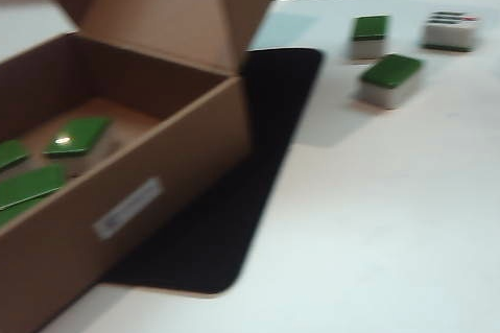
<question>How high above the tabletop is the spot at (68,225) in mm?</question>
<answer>49 mm</answer>
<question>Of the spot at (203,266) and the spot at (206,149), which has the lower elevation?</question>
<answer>The spot at (203,266)</answer>
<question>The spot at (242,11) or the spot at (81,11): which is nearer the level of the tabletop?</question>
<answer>The spot at (81,11)</answer>
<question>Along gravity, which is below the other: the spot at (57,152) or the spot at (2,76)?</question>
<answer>The spot at (57,152)</answer>
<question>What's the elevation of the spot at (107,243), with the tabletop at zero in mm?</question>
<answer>23 mm</answer>
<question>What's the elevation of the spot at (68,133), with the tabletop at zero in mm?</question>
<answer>27 mm</answer>
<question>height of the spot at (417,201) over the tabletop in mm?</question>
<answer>0 mm</answer>
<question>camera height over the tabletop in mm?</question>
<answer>199 mm</answer>
